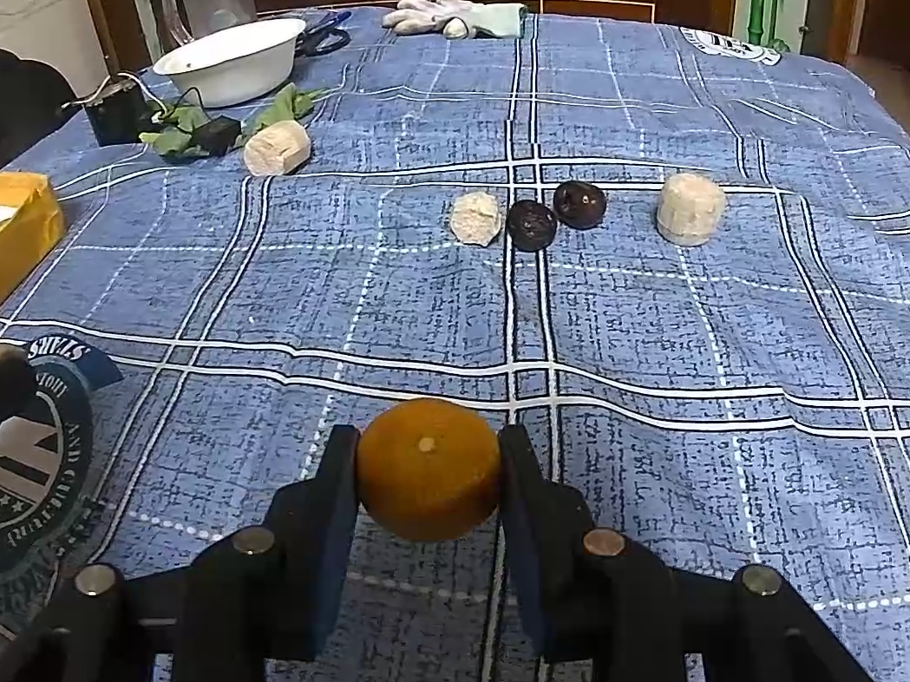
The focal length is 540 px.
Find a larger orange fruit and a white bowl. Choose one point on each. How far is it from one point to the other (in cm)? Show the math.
Larger orange fruit: pixel (428, 457), depth ≈ 10.1 cm
White bowl: pixel (240, 62), depth ≈ 39.5 cm
Gap across the image ≈ 28.1 cm
Depth gap = 39.5 - 10.1 = 29.4 cm
Straight-line distance = √(gap across the image² + depth gap²) = √(28.1² + 29.4²) = 40.7 cm
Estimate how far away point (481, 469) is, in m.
0.102
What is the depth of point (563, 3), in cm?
79.0
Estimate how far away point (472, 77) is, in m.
0.427
